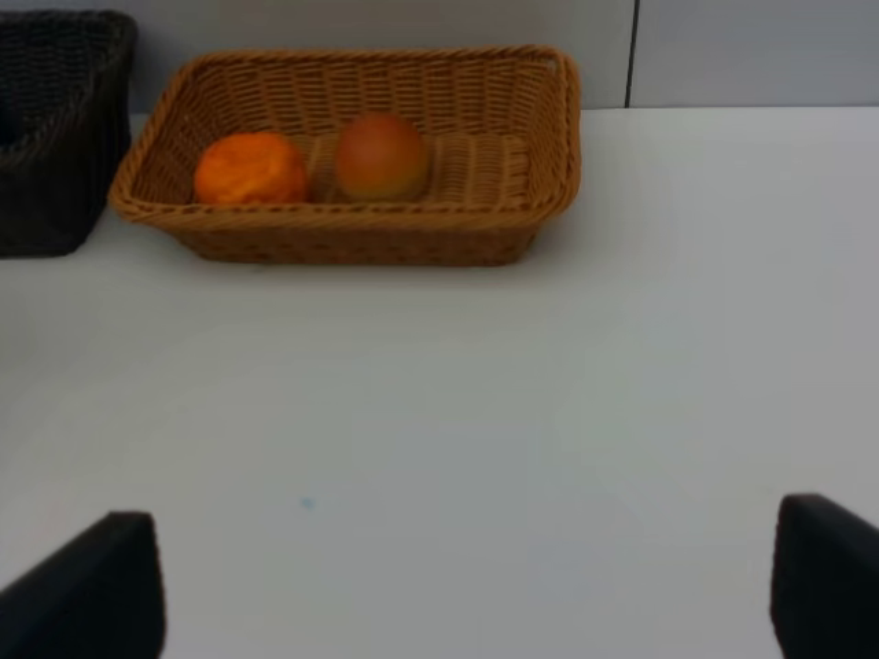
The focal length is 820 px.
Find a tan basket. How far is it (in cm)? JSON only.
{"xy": [496, 110], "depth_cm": 62.8}
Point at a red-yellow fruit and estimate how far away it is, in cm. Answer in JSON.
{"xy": [382, 158], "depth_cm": 55.4}
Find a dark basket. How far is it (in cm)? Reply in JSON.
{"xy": [65, 61], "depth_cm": 62.9}
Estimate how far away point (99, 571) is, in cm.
10.0
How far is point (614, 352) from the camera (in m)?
0.49
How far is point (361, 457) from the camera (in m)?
0.46
